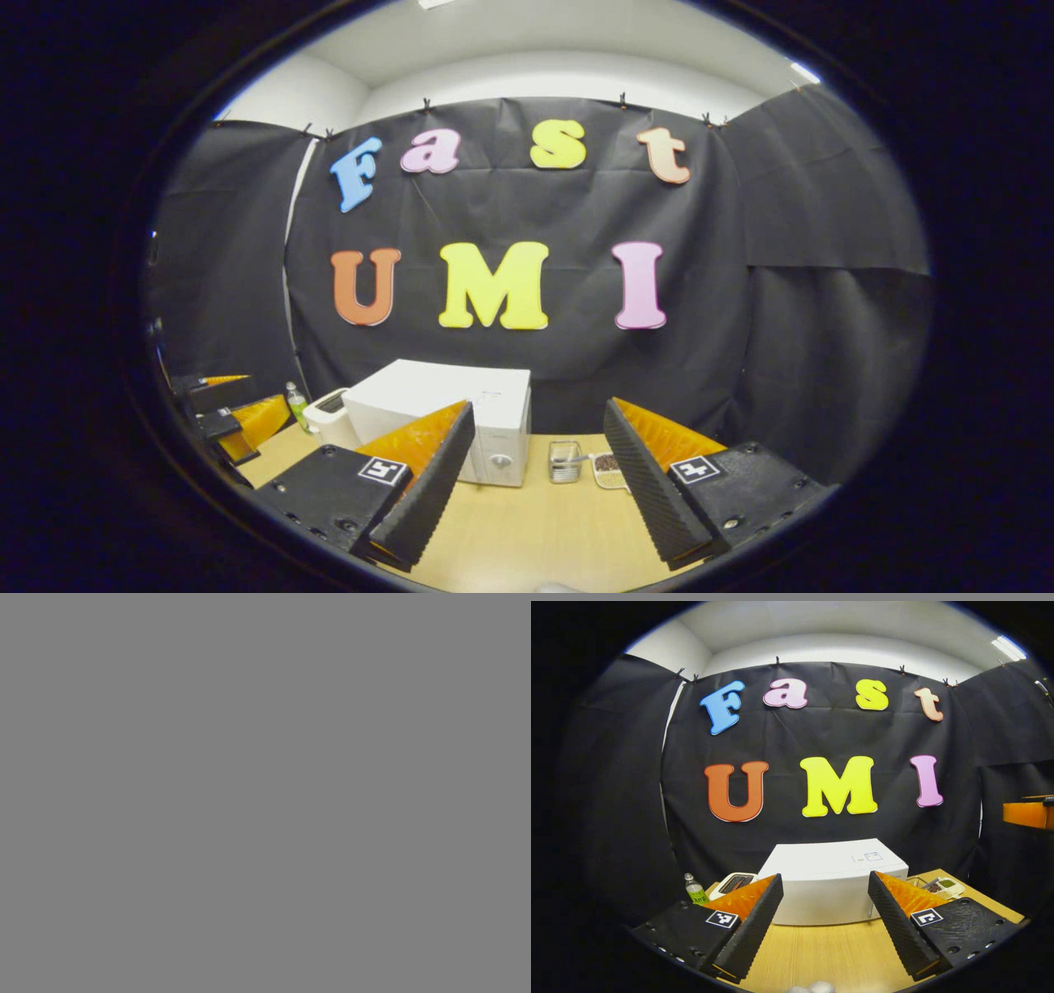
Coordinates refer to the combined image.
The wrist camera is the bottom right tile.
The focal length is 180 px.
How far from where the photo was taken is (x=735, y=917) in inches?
2.84

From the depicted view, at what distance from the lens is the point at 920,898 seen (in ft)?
0.244

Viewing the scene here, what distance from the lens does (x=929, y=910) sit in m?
0.055

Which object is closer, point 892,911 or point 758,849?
point 892,911

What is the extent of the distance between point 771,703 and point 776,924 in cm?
102.8

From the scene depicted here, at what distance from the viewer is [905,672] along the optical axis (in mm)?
699

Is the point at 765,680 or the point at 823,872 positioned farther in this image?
the point at 765,680

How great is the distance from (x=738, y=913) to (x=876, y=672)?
1215 mm

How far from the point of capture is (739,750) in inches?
30.32

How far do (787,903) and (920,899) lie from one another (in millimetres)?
407

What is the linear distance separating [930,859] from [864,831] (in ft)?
1.437

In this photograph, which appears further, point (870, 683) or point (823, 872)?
point (870, 683)

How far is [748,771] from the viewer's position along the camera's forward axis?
76.8 centimetres

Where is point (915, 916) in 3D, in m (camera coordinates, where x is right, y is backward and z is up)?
(0.057, -0.054, -0.070)

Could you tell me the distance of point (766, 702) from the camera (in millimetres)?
768

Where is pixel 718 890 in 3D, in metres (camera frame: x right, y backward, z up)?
(-0.236, -0.432, -0.306)

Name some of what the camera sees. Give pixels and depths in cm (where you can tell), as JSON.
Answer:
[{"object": "white microwave oven", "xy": [834, 882], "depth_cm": 36.9}, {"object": "wooden table", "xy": [830, 952]}]

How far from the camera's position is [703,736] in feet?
2.463
